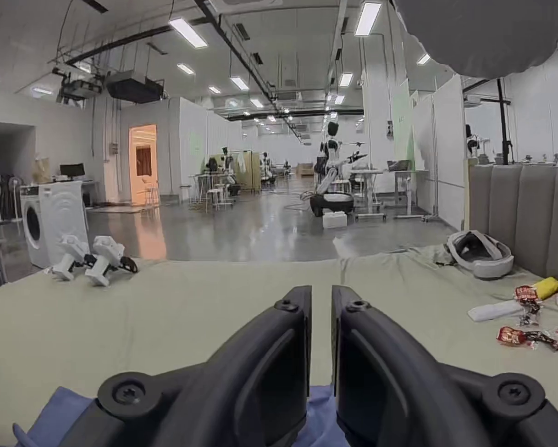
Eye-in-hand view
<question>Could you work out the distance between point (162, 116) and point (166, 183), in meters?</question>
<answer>1.96m</answer>
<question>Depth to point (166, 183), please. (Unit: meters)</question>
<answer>7.10m</answer>
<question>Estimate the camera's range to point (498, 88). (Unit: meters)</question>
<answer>0.97m</answer>
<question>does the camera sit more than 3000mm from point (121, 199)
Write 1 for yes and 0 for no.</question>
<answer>1</answer>
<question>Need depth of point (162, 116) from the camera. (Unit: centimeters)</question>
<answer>682cm</answer>
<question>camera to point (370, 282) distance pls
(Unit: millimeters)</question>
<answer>812mm</answer>
